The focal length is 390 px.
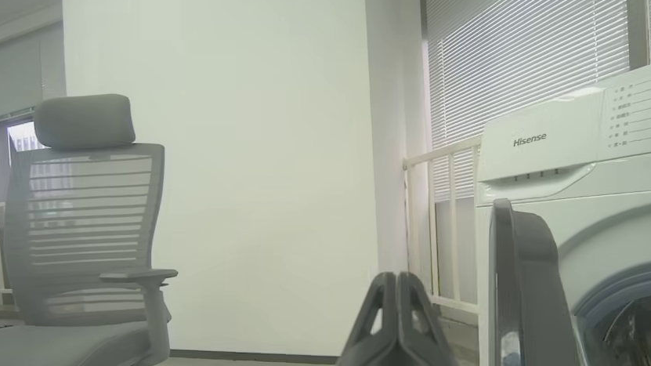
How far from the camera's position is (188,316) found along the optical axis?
2.239m

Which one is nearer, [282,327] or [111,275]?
[111,275]

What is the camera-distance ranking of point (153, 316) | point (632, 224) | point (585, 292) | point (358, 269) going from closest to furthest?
1. point (632, 224)
2. point (585, 292)
3. point (153, 316)
4. point (358, 269)

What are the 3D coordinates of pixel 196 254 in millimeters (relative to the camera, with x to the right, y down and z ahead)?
(-725, 408, 2254)

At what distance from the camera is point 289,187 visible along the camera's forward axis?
2.084 meters

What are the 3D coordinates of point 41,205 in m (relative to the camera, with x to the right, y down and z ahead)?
(-0.870, 0.078, 1.311)

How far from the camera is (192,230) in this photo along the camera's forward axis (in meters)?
2.276

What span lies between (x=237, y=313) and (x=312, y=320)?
0.441 metres

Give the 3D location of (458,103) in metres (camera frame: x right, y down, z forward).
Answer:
(0.742, -0.448, 2.183)

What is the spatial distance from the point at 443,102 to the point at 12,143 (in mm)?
3530

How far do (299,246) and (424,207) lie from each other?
0.800 m

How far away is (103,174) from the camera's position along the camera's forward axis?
4.228ft

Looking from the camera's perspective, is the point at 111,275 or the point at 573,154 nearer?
the point at 573,154

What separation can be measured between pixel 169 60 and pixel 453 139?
64.36 inches

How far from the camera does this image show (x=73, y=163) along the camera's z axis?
4.299 feet

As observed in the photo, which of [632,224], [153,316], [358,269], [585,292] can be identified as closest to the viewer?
[632,224]

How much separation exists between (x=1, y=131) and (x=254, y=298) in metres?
2.959

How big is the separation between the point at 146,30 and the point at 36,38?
1653 mm

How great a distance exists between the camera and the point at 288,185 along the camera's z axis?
208.8 centimetres

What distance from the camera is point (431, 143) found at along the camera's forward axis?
2383mm

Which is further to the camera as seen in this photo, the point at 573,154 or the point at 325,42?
the point at 325,42

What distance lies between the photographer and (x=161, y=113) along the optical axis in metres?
2.402

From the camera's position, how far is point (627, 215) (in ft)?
1.221
